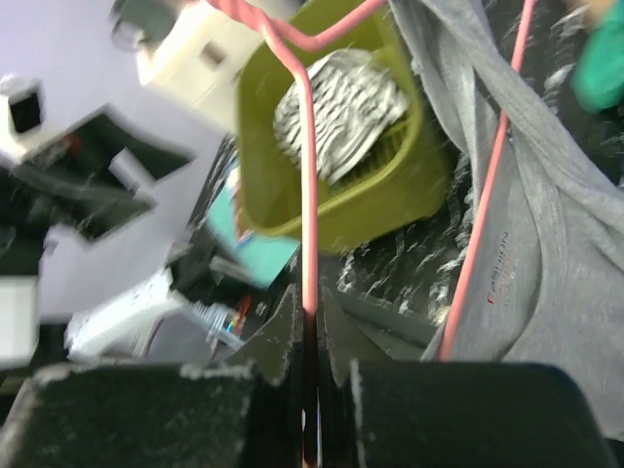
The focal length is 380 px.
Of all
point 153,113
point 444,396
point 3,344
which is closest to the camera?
point 444,396

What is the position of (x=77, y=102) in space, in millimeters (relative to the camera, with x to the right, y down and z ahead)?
(-466, -264, 737)

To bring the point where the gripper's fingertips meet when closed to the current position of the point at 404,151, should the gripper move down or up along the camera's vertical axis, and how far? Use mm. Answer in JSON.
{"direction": "up", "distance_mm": 110}

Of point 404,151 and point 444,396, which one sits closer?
point 444,396

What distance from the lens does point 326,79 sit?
61.2 centimetres

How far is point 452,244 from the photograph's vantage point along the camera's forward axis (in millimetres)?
515

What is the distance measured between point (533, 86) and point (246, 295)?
57.0 cm

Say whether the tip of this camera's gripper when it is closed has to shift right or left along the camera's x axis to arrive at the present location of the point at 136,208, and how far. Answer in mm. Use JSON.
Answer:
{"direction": "left", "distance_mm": 173}

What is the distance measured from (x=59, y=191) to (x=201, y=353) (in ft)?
1.602

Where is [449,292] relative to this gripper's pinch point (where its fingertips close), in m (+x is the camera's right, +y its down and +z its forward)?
(0.177, 0.052, 0.348)

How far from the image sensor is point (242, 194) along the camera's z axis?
1.820 ft

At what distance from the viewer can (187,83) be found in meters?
0.733

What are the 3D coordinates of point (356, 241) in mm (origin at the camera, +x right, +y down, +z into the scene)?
(59, 5, 561)

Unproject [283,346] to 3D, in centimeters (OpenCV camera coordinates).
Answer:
(-0.7, 2.4, 8.6)

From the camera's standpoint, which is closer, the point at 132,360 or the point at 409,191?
the point at 409,191

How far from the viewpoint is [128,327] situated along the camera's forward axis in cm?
63.7

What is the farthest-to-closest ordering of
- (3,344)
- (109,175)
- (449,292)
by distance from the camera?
(3,344)
(449,292)
(109,175)

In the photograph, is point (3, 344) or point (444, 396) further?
point (3, 344)

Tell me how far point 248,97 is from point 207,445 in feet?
2.270

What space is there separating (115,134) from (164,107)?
18.53 inches

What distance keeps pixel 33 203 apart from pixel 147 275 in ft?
1.640

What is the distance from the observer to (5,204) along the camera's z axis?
41.9cm

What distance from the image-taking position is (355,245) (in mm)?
578

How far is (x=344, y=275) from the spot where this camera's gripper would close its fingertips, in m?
0.464

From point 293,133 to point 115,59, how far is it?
43.1 cm

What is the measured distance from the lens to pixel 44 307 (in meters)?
0.770

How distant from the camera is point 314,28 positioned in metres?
0.639
